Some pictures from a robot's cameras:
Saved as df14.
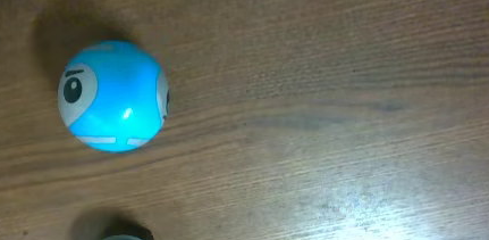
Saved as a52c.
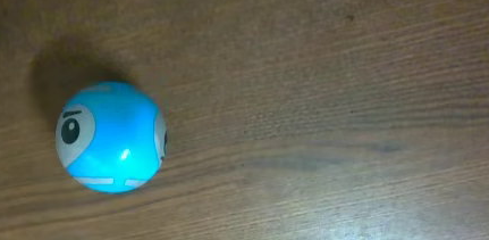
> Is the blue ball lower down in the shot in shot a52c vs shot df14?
yes
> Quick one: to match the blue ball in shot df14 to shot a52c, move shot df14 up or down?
down
